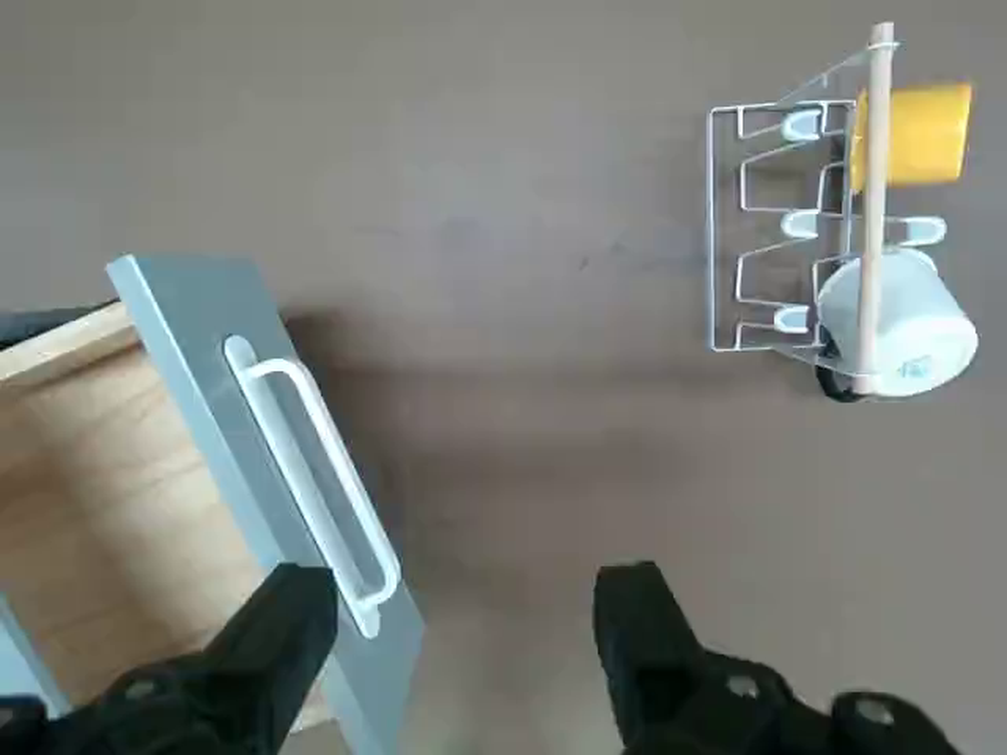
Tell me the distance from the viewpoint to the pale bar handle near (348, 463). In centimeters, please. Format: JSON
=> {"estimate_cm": 37.3}
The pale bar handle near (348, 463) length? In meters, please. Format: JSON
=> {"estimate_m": 0.167}
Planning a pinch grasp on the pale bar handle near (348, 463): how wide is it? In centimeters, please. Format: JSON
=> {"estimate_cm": 4.1}
